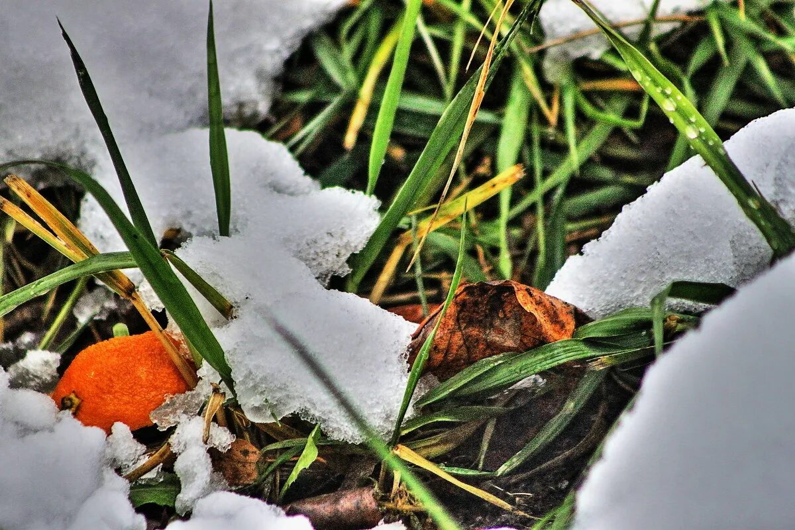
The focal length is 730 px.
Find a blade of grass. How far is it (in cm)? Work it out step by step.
Pixel: (428, 342)
Opposite edges: (389, 444), (464, 215)
Apparent span = √((464 - 389)² + (444 - 215)²) = 241 px
Physical span ≈ 8.9 cm
Distance from the camera = focal length · physical span / apparent span = 730 · 8.9 / 241 = 27.0 cm
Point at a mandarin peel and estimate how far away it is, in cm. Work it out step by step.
Pixel: (118, 382)
Opposite edges: (55, 399), (174, 366)
Apparent span = √((174 - 55)² + (399 - 366)²) = 123 px
Physical span ≈ 4.8 cm
Distance from the camera = focal length · physical span / apparent span = 730 · 4.8 / 123 = 28.5 cm
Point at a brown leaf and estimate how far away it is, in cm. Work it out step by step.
Pixel: (493, 324)
Opposite edges: (410, 346), (574, 307)
Apparent span = √((574 - 410)² + (346 - 307)²) = 169 px
Physical span ≈ 6.6 cm
Distance from the camera = focal length · physical span / apparent span = 730 · 6.6 / 169 = 28.5 cm
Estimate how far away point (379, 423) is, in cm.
28.1
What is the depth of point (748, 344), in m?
0.24
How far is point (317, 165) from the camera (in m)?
0.36
